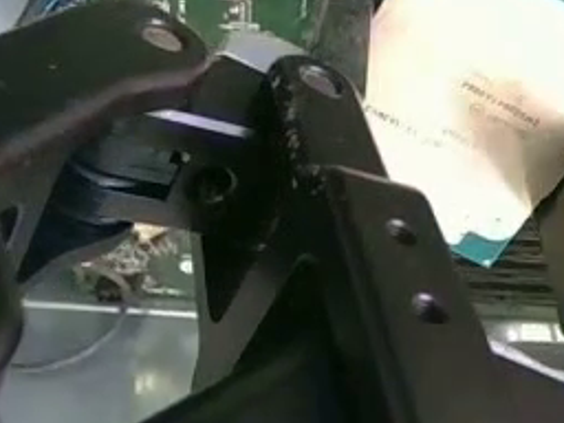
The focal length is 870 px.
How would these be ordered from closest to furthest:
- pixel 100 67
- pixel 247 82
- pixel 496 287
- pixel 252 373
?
pixel 252 373, pixel 100 67, pixel 247 82, pixel 496 287

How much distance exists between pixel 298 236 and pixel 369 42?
0.048 m

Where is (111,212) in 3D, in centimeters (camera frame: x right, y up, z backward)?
(-1.9, 0.0, -10.5)

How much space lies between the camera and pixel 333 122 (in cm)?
10.5

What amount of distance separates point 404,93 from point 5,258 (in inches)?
3.34

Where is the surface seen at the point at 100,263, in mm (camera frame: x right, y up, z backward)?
(-67, -19, -344)

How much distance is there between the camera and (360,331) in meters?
0.075

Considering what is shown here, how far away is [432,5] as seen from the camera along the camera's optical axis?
13.4cm

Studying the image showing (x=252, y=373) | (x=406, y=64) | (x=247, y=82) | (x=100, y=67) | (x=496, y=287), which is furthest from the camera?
(x=496, y=287)

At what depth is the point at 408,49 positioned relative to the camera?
0.138 metres

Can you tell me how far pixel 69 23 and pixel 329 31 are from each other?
0.045 meters

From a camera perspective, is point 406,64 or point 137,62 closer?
point 137,62

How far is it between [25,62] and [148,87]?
0.043 ft

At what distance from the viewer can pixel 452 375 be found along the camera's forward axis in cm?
7.2

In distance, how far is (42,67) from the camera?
0.092m

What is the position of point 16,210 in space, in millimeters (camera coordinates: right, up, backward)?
(-26, 0, -91)

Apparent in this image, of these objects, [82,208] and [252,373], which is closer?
[252,373]

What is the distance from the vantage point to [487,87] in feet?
0.459

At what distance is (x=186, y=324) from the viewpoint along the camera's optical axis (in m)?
0.339

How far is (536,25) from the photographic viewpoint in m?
0.134
